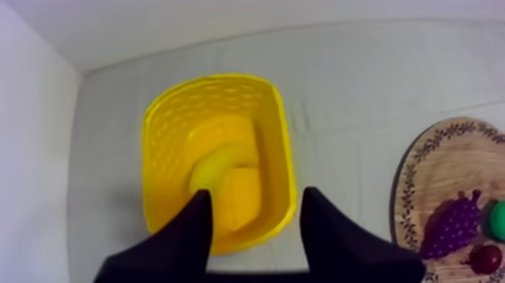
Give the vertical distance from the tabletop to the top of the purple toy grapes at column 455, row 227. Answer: 0.057 m
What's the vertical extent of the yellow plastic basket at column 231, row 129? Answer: 0.118 m
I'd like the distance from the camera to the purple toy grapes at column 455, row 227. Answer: 0.343 m
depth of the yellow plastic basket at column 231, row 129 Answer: 0.474 m
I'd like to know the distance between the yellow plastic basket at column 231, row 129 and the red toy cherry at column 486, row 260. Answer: 0.483 m
